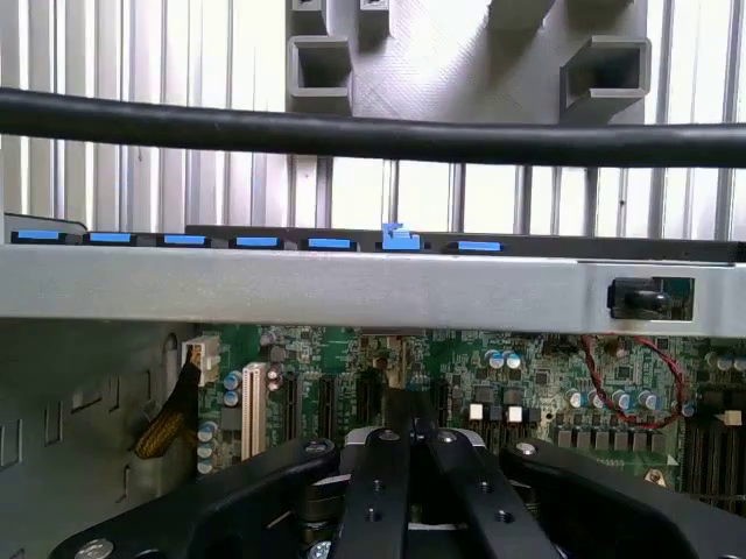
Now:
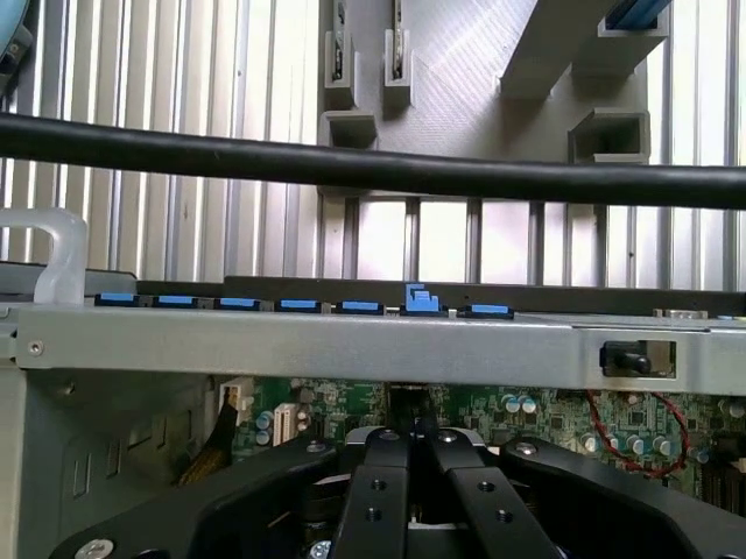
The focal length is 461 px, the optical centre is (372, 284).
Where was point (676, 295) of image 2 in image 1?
[670, 243]
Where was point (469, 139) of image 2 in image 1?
[453, 73]
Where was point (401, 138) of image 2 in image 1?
[379, 72]
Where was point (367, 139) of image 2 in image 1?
[341, 72]
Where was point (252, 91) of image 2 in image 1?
[211, 16]
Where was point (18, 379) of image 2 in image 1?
out of view
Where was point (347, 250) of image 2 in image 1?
[321, 196]
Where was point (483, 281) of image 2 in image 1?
[466, 229]
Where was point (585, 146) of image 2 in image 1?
[580, 80]
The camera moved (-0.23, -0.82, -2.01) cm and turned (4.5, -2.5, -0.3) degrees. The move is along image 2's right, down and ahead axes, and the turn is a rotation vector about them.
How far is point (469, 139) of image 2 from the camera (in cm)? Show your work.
Same point in image 1: (453, 73)
Lens distortion: small
Corrected for the turn = (453, 73) rotated by (-4.5, 2.5, 0.3) degrees = (472, 114)
Parallax in y = 114 - 139 = -25 px
Pixels from centre = 114 - 284 = -170 px
Depth = (focal length · move down - pixels from centre · move ahead) / parallax = (461 · (-0.82) - (-170) · (-2.01)) / (-25) = (-378.02 - 341.7) / (-25) = -719.72 / (-25) = 28.8 cm
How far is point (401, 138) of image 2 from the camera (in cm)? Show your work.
Same point in image 1: (379, 72)
Lens distortion: small
Corrected for the turn = (379, 72) rotated by (-4.5, 2.5, 0.3) degrees = (400, 114)
Parallax in y = 114 - 138 = -24 px
Pixels from centre = 114 - 284 = -170 px
Depth = (focal length · move down - pixels from centre · move ahead) / parallax = (461 · (-0.82) - (-170) · (-2.01)) / (-24) = (-378.02 - 341.7) / (-24) = -719.72 / (-24) = 30.0 cm
